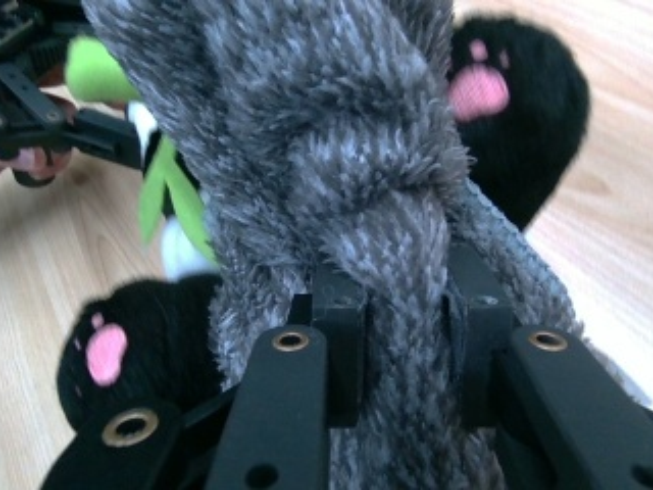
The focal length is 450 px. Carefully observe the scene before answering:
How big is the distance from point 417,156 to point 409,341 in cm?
3.3

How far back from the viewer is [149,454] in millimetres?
54

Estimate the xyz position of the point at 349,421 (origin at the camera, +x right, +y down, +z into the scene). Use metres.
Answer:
(0.004, 0.030, 0.076)

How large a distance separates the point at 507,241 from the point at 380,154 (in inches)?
1.42

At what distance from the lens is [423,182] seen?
0.274ft

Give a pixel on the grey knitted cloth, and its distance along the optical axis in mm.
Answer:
[333, 123], 81 mm

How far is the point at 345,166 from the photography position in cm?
8.0

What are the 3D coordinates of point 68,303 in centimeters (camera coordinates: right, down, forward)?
(-16.2, 3.7, 28.9)

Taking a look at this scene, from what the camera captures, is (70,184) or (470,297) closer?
(470,297)

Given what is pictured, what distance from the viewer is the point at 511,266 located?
0.092 m

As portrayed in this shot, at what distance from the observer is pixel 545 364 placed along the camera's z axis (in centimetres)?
6.3

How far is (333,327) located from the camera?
0.075 metres

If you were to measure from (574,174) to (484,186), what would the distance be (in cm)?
14.5

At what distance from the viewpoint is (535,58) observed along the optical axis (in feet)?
0.339

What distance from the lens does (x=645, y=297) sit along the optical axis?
0.176m

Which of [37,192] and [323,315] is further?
[37,192]

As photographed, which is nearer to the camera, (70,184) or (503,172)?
(503,172)

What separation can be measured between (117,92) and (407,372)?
0.123m
